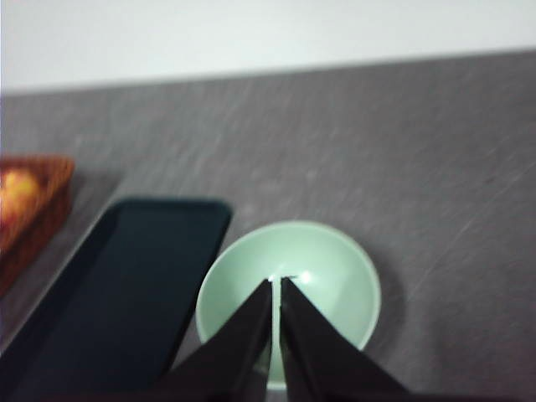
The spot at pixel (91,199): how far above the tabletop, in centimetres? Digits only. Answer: 0.0
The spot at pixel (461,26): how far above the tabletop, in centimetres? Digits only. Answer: 4.2
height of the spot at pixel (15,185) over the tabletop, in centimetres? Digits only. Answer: 6.2
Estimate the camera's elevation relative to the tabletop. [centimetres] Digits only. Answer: 29.8
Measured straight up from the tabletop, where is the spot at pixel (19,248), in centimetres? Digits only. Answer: 3.3
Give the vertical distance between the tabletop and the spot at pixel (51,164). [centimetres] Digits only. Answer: 5.5
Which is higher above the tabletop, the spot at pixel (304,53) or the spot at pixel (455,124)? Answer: spot at pixel (304,53)
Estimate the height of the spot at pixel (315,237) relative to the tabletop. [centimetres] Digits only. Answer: 3.9
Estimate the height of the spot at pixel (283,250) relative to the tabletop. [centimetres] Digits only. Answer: 2.5
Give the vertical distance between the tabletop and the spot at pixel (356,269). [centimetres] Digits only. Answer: 3.5
